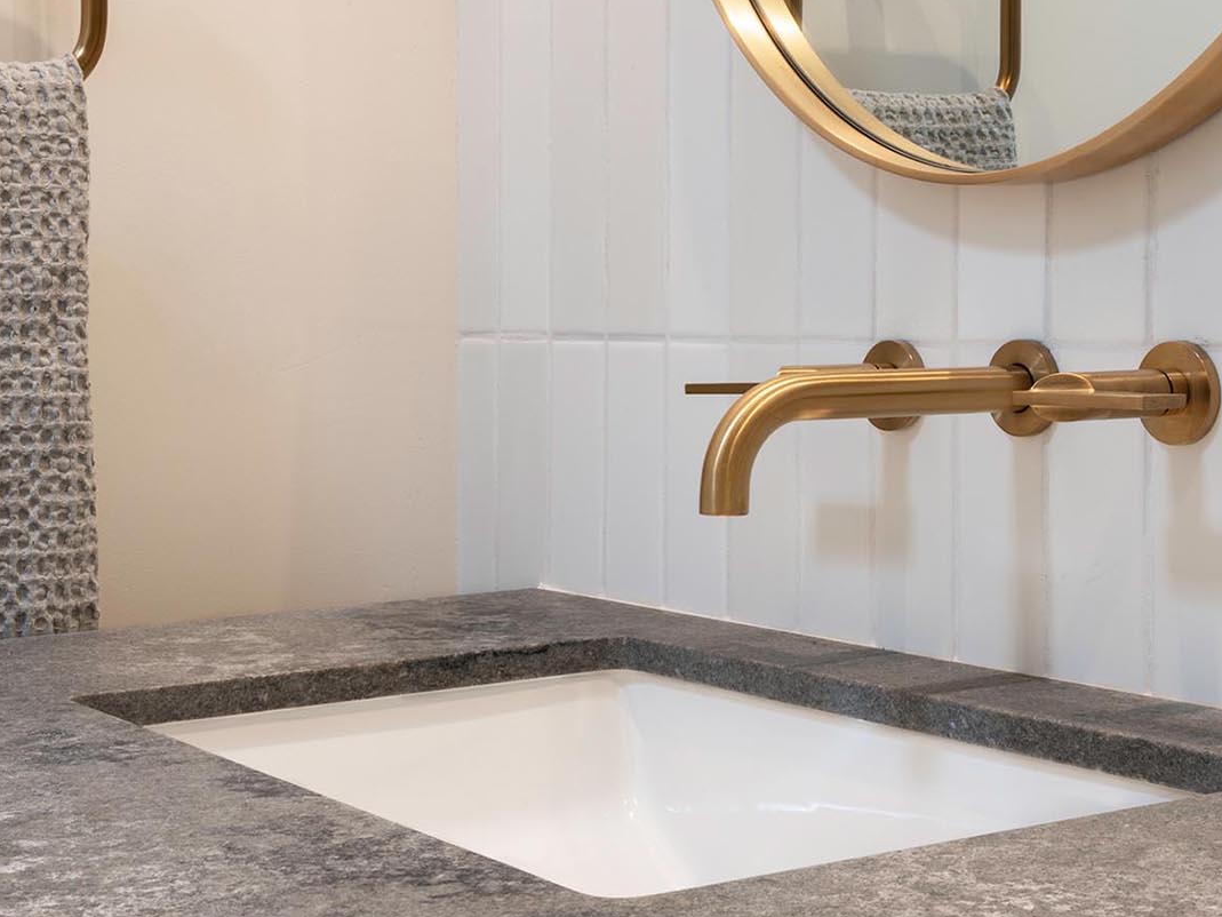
How long would the sink cutout be if I held it up to a ruler?
A. 1.0m B. 0.5m C. 2.0m
B
